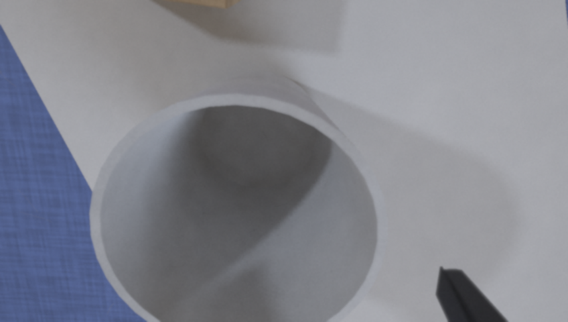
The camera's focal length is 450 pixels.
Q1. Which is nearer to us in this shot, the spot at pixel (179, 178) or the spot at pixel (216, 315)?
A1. the spot at pixel (216, 315)

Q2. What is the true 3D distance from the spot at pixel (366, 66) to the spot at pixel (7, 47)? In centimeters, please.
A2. ~16.7cm

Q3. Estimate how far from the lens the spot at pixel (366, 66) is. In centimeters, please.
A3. ~21.1cm

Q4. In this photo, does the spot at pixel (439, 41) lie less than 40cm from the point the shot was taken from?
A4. yep

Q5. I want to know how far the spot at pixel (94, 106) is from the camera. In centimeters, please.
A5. ~21.9cm

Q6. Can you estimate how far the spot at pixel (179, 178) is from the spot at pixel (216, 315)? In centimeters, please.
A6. ~6.1cm

